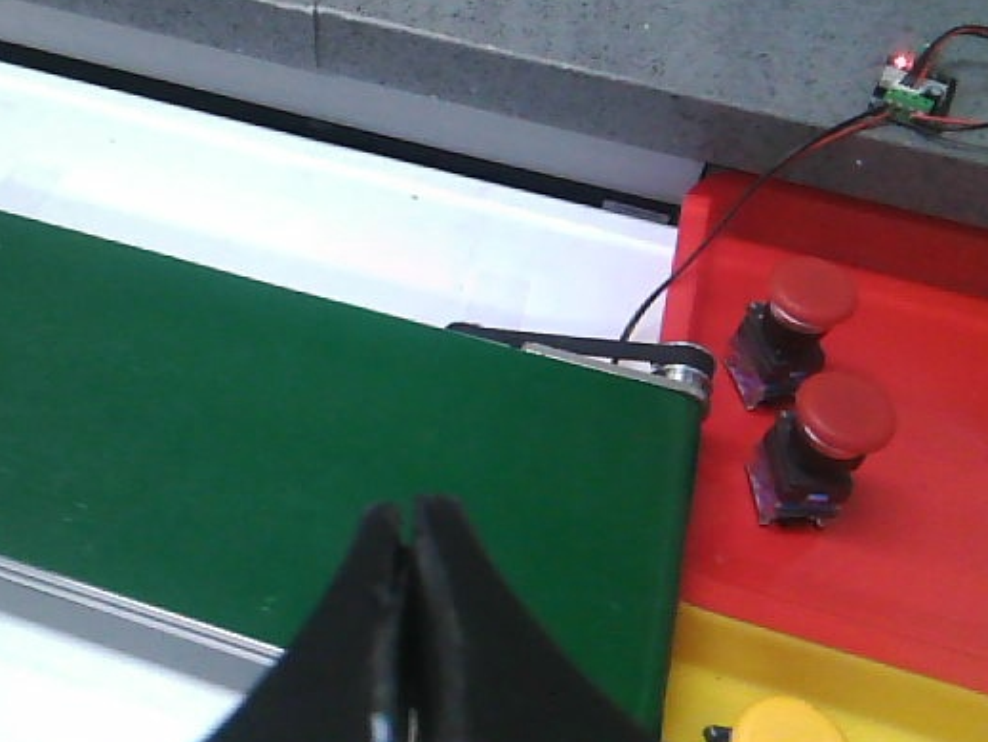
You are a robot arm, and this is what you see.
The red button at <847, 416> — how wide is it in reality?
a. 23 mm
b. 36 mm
b.
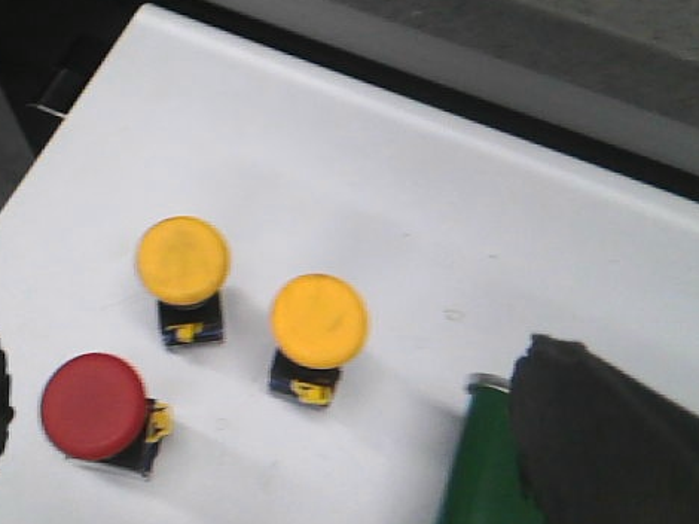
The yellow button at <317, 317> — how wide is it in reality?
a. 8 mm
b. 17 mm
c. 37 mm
c.
